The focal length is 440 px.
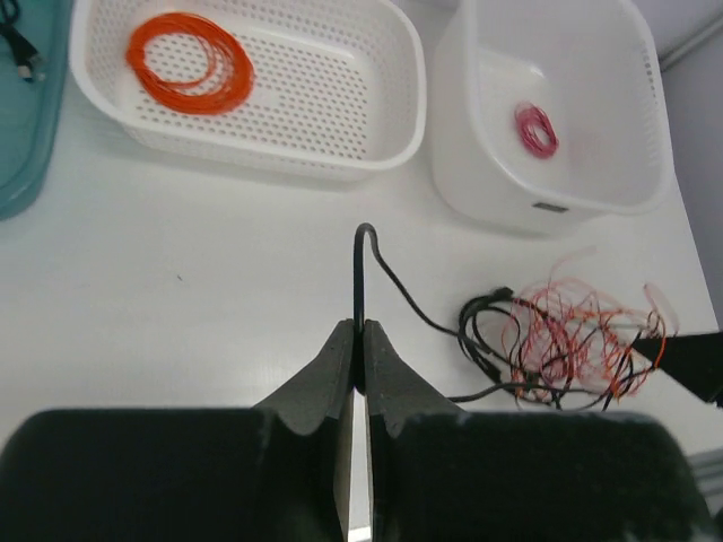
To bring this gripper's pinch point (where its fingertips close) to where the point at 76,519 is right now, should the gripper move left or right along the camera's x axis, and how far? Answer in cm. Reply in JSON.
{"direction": "left", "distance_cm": 1.8}

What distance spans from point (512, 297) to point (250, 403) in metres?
0.357

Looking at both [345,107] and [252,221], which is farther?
[345,107]

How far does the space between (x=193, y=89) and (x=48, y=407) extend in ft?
1.199

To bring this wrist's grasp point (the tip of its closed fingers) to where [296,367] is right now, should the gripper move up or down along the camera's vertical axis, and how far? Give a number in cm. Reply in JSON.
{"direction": "down", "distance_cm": 7.9}

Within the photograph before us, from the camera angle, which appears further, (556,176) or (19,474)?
(556,176)

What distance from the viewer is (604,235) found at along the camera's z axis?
2.216 feet

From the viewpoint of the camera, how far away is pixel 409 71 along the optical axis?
1.762ft

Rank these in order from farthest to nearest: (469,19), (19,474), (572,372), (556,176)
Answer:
(556,176), (572,372), (469,19), (19,474)

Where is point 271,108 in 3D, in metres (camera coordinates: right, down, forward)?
(-0.113, -0.207, 0.540)

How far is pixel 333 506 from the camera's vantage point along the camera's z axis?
6.4 cm

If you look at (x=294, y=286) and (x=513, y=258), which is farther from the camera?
(x=513, y=258)

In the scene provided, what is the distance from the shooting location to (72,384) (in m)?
0.407

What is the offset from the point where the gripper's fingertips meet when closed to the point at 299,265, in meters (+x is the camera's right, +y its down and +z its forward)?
(-0.072, -0.031, 0.356)

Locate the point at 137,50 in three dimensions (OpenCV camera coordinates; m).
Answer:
(-0.255, -0.255, 0.492)

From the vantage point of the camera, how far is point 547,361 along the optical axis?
1.847ft

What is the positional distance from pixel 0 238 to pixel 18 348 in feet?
0.353

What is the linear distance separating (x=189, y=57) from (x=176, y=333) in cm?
32.7

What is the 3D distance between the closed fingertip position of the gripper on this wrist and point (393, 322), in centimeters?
38.0

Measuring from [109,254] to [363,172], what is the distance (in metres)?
0.274

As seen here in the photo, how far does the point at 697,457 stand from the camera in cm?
62.7

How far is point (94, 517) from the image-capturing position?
29 mm

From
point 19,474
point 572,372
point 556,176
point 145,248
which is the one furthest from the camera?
point 556,176

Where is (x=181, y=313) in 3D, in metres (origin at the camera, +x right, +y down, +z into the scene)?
(-0.188, 0.036, 0.453)

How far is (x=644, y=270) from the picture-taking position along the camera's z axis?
68.4 cm

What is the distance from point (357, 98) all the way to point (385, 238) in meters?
0.195

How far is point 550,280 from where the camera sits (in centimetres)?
61.9
